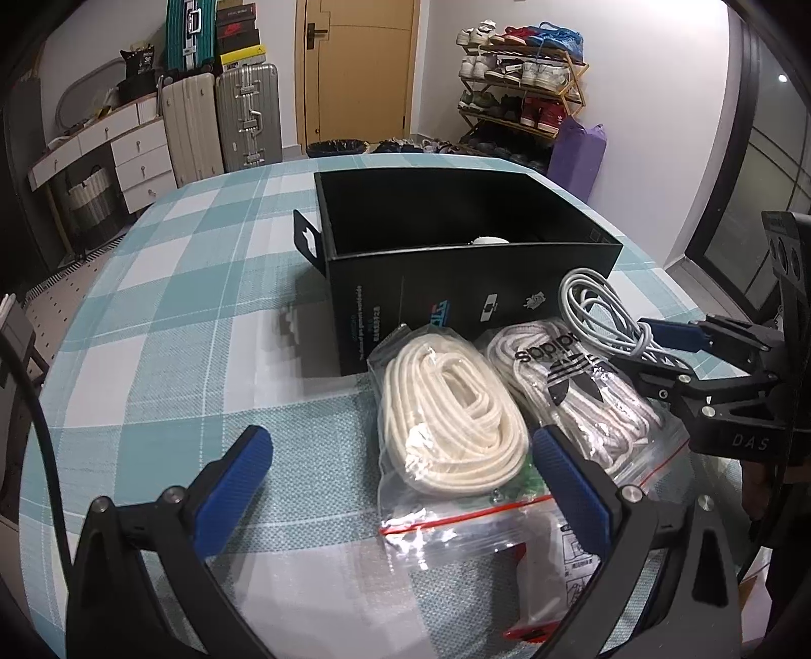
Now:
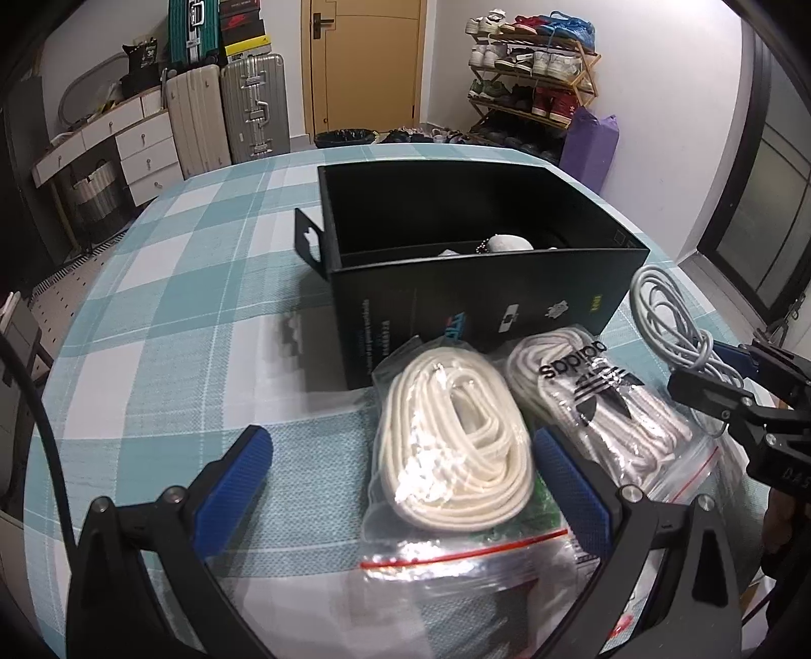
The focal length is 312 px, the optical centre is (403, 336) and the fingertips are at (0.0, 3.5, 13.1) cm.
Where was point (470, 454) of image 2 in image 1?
[468, 424]
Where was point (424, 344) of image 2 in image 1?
[412, 331]
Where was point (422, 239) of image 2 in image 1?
[412, 241]
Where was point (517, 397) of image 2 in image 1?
[500, 378]
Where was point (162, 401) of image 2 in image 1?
[164, 388]
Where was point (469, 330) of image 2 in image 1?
[453, 318]
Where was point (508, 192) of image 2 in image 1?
[494, 198]
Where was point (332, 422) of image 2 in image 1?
[326, 405]
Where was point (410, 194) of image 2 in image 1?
[399, 199]
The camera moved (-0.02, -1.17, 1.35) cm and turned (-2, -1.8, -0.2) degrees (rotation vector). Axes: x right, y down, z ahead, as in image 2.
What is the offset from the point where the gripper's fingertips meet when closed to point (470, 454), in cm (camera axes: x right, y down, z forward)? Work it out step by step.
Same point in image 1: (468, 424)
Lens distortion: too large to triangulate
Depth by eye ~ 9.7 cm
Right of the camera ~ 2.2 cm
Down from the camera ~ 3.9 cm
Offset = (right, down, depth) - fingertips = (2.2, 3.9, 9.7) - (0.0, 3.5, 13.1) = (2.2, 0.4, -3.4) cm
If I closed now, would that point be between the fingertips? maybe
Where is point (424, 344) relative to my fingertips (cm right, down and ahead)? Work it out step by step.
Same point in image 1: (412, 331)
Lens distortion: small
Corrected for the turn = (412, 331) rotated by (2, 1.8, 0.2) degrees = (422, 320)
Parallax in y = 320 - 344 = -24 px
Pixels from centre = 320 - 336 = -16 px
Depth = (focal length * move down - pixels from centre * move ahead) / parallax = (312 * (-1.17) - (-16) * 1.35) / (-24) = (-365.04 - (-21.6)) / (-24) = -343.44 / (-24) = 14.3 cm
Right of the camera = (x - centre x) * depth / focal length = (424 - 403) * 14.3 / 312 = 1.0 cm
Down from the camera = (y - centre y) * depth / focal length = (344 - 336) * 14.3 / 312 = 0.4 cm
Offset = (right, down, depth) - fingertips = (1.0, 0.4, 14.3) - (0.0, 3.5, 13.1) = (1.0, -3.1, 1.2) cm
If I closed now, would that point be between the fingertips? no
